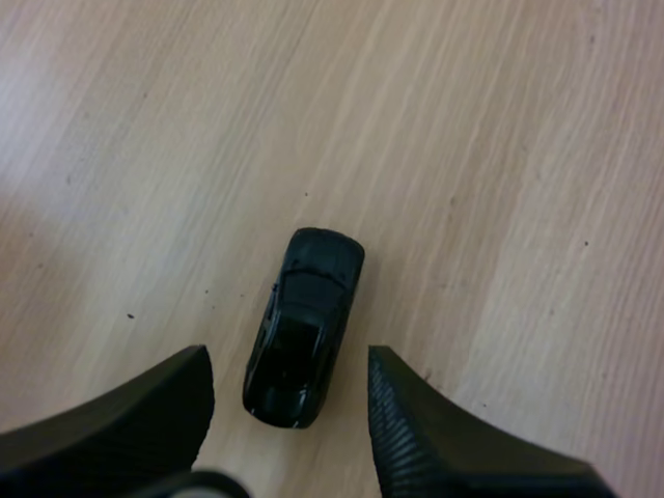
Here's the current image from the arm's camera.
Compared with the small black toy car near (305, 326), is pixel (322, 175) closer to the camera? no
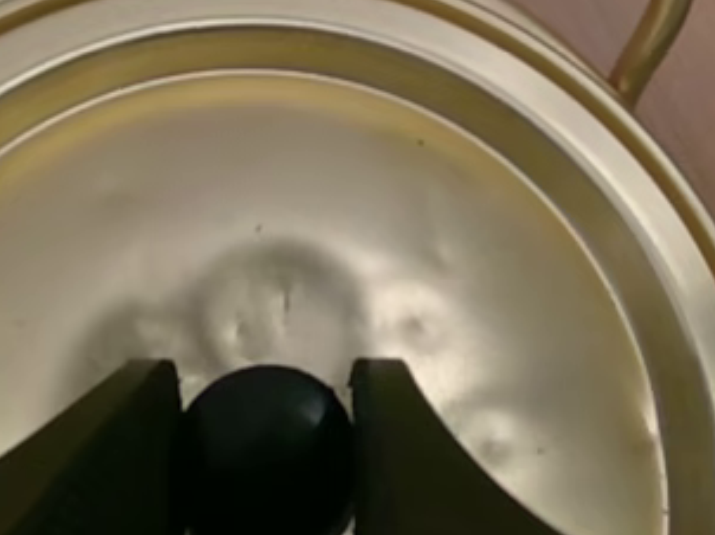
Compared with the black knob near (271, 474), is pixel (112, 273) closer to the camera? no
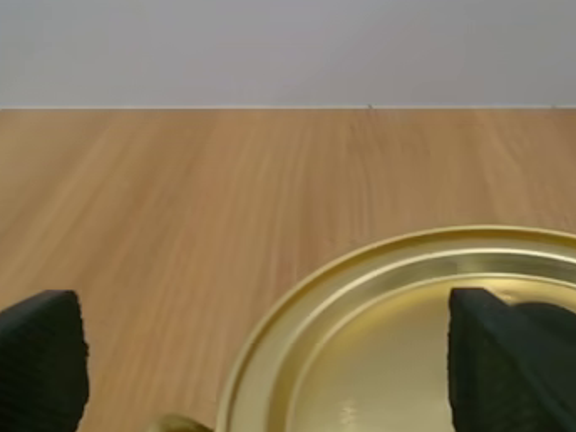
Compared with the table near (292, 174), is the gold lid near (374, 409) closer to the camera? yes
